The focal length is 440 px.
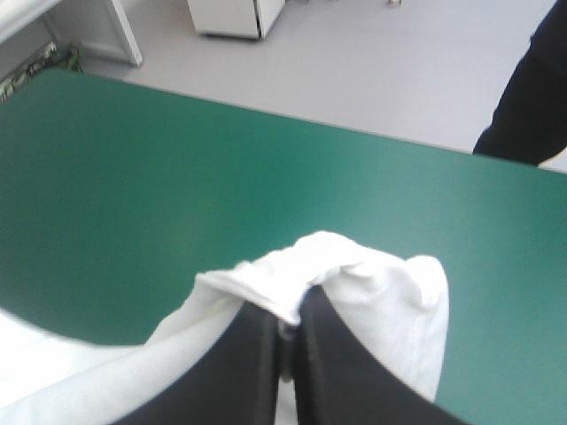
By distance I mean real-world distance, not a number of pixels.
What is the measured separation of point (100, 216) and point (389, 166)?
44.7cm

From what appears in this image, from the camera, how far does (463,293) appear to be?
53.7 centimetres

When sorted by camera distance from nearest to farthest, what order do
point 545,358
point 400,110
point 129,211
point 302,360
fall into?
1. point 302,360
2. point 545,358
3. point 129,211
4. point 400,110

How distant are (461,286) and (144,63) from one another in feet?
7.16

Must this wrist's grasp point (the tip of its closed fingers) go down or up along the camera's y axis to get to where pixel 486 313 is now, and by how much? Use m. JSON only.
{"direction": "down", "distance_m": 0.111}

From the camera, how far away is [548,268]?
0.55 m

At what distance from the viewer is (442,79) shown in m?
2.03

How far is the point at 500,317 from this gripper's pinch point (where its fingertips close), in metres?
0.48

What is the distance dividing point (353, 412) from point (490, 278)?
55.0 cm

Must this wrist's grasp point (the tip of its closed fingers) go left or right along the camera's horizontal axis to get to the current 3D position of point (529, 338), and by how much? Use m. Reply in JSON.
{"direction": "right", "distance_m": 0.275}

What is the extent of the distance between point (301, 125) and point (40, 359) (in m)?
0.51

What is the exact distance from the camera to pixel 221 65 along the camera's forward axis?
226.2cm

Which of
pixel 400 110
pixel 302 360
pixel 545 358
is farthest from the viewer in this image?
pixel 400 110

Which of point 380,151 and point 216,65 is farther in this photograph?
point 216,65

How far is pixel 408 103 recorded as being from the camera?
1.94m

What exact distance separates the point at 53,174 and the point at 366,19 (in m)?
2.11

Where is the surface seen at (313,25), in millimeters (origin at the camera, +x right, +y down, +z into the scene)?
(170, -928, 2446)

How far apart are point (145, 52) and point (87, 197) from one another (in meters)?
1.92

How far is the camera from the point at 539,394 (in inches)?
18.02

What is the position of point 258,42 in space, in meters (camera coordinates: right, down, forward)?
(-0.132, -0.808, 2.378)

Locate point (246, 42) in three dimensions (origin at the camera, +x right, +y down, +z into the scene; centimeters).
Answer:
(-19.5, -80.8, 238.1)

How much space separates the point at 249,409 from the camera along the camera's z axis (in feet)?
0.20

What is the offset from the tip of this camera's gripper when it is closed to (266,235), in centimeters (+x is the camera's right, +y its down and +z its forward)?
(-2.5, 3.0, 49.3)

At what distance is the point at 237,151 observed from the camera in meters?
0.73

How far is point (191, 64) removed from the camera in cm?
229.3

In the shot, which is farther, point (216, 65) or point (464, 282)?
point (216, 65)

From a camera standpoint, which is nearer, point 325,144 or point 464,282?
point 464,282
